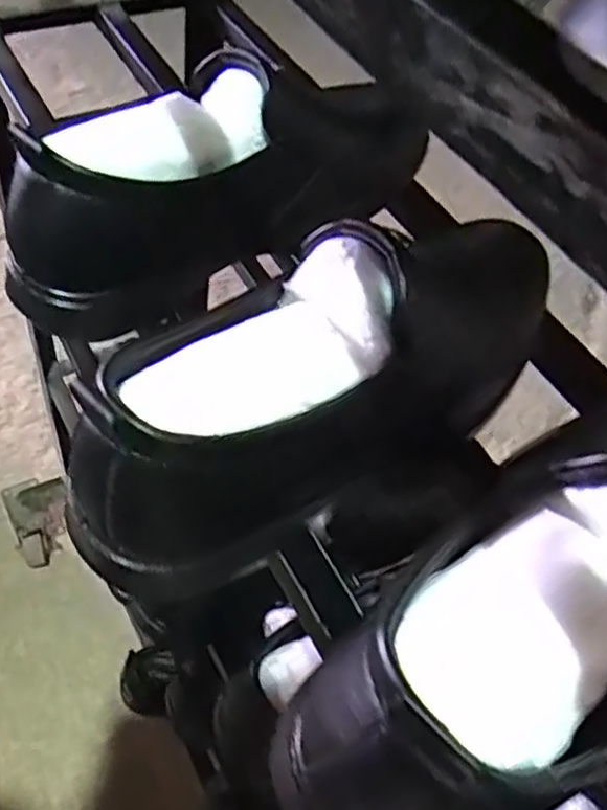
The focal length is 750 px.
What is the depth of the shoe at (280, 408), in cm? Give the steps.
Edge pixels: (73, 527), (543, 248)
Real span parallel to the image plane ≈ 24.0 cm
Apparent span = √((543 − 73)² + (527 − 248)²) = 547 px
Depth = focal length × real span / apparent span = 750 × 24.0 / 547 = 32.9 cm
